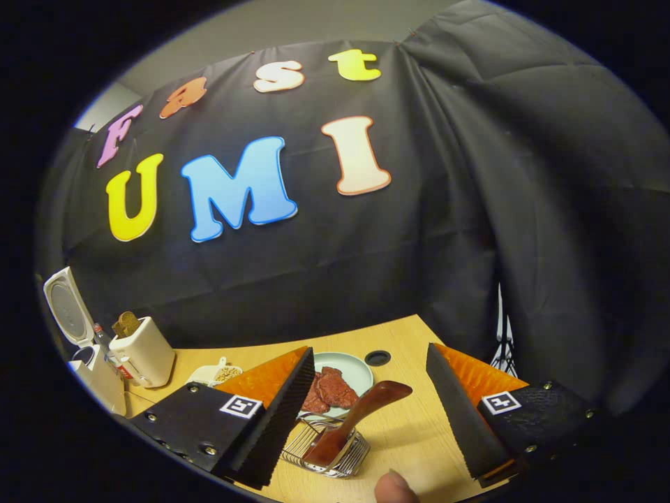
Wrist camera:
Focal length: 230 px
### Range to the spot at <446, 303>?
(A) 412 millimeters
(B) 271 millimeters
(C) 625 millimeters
(C)

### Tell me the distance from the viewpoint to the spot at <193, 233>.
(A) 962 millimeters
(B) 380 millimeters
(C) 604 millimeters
(C)

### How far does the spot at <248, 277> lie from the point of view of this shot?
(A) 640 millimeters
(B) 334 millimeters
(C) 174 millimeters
(A)

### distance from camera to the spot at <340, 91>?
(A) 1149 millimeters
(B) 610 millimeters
(B)

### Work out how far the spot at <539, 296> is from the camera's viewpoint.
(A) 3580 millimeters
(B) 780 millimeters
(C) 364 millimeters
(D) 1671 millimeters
(C)

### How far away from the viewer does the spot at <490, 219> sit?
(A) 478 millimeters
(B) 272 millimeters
(A)

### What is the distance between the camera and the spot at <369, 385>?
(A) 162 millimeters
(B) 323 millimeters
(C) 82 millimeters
(B)

